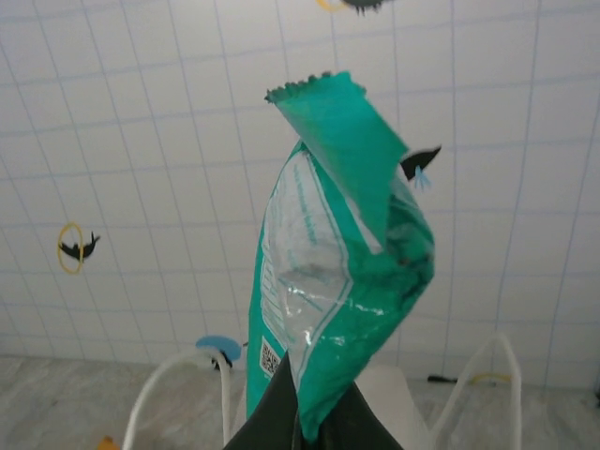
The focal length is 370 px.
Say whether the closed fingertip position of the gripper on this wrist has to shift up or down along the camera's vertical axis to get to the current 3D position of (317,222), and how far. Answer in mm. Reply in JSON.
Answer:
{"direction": "up", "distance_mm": 35}

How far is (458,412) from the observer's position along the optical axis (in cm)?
53.0

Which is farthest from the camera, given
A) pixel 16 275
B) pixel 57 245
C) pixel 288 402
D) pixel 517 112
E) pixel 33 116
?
pixel 16 275

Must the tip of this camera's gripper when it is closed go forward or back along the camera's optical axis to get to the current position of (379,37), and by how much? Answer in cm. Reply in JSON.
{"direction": "forward", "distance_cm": 34.0}

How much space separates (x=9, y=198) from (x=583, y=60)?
0.862 metres

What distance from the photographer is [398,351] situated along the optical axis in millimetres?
602

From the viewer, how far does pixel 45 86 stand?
0.537m

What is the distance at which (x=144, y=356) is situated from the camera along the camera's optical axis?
719 millimetres

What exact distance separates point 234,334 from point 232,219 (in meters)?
0.221

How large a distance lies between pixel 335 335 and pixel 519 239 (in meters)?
0.514

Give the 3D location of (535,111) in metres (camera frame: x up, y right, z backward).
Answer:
(0.136, 0.276, -0.431)

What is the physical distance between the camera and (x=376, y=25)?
43.1 centimetres

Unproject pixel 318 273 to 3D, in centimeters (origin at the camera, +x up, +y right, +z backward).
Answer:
(-0.9, 0.3, -7.1)

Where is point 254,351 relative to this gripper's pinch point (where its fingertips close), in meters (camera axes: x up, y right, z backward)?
(-0.006, -0.018, -0.024)

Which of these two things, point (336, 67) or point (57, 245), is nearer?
point (336, 67)

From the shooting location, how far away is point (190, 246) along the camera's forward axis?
23.58 inches

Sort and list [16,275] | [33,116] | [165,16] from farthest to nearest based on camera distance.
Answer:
[16,275]
[33,116]
[165,16]

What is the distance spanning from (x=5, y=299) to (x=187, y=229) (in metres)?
0.460

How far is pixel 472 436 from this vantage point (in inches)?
19.41

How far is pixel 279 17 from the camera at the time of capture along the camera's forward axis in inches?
17.59

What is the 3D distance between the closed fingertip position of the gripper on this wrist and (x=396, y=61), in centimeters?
43.2

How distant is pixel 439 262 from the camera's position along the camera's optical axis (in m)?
0.529

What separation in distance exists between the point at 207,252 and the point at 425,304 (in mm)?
352

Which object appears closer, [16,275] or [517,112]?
[517,112]

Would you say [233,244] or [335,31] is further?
[233,244]

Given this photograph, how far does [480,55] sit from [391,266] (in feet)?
1.485

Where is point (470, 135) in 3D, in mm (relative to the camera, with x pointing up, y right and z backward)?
(113, 208, -457)
